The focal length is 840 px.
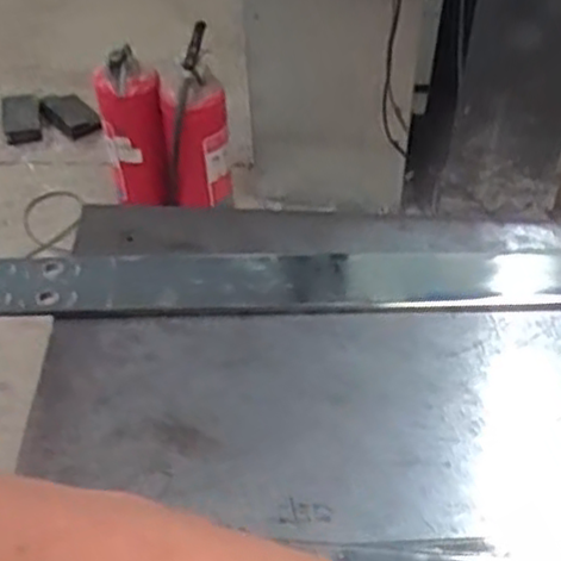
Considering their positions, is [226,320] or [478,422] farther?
[226,320]

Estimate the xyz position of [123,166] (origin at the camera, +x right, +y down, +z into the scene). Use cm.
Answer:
(-31.5, -22.6, 176.1)

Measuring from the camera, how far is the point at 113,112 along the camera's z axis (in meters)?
1.69

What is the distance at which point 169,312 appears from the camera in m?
0.65

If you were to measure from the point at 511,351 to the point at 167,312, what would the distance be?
0.26 meters

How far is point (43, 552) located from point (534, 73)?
5.487 feet

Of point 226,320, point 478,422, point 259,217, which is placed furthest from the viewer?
point 259,217

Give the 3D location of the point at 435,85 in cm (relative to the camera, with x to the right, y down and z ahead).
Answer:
(37.7, -46.7, 208.0)

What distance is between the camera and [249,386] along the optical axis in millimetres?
616

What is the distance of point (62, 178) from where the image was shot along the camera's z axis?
2.04 m

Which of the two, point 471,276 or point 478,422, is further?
point 471,276

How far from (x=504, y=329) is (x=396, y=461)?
0.15 metres

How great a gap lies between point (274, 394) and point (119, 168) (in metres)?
1.24

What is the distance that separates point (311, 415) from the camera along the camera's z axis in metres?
0.60

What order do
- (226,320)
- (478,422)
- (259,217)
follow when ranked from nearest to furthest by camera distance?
(478,422), (226,320), (259,217)

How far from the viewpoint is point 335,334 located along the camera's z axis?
0.64 meters

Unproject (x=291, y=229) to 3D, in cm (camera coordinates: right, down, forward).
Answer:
(1.0, -4.1, 71.5)

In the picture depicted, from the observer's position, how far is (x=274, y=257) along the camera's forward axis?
0.68m

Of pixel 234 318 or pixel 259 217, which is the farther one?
pixel 259 217

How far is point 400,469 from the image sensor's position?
56.5cm

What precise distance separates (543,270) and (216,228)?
0.27 metres

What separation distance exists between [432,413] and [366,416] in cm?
4.8

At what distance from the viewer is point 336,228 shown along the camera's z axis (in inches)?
28.32
